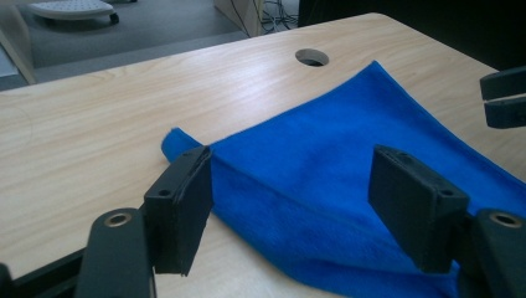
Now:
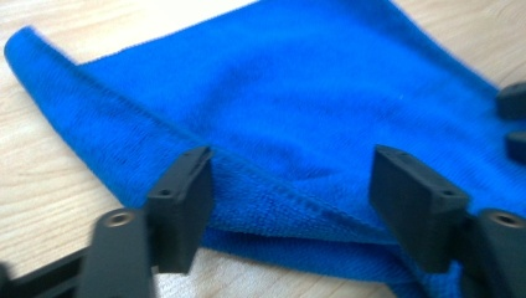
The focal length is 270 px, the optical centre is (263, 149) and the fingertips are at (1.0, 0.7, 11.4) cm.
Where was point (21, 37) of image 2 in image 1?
[171, 134]
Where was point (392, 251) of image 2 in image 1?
[436, 285]
